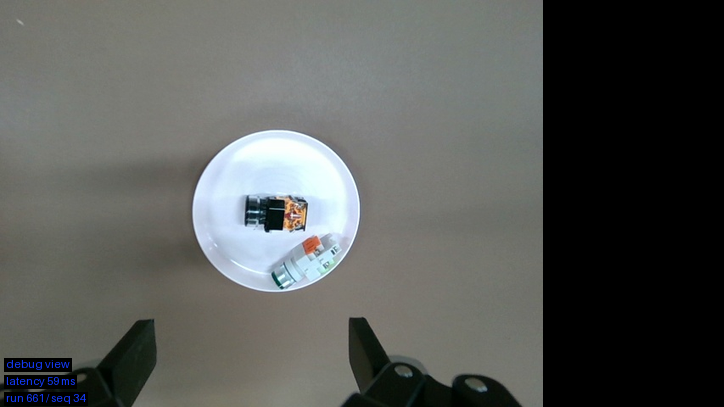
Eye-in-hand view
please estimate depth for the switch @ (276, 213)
34.8 cm

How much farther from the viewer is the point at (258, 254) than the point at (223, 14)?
6.1 cm

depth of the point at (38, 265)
38.1 cm

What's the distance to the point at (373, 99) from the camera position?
35.5 cm

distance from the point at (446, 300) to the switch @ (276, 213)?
25.7 cm

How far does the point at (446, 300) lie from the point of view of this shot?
41.8 cm

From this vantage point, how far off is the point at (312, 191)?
37.3 cm

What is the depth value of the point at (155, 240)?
38.1 cm

